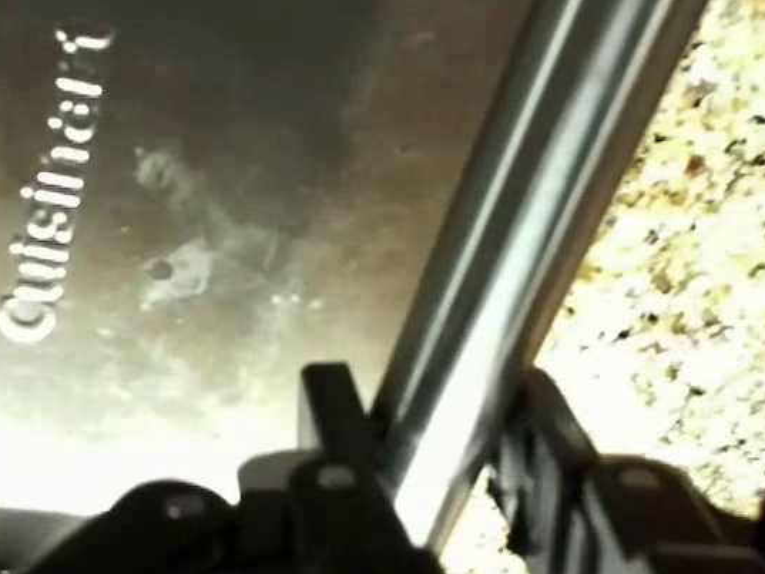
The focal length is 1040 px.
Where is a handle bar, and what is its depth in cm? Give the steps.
Position in the image: (556, 153)
Endpoints: (482, 132), (613, 196)
Size in pixels = √((613 − 482)² + (196 − 132)²) = 146 px
Physical size ≈ 1.9 cm
Distance = focal length × physical size / size in pixels = 1040 × 1.9 / 146 = 13.5 cm
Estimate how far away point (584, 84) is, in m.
0.130
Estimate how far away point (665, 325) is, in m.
0.557
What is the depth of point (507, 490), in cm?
16.2
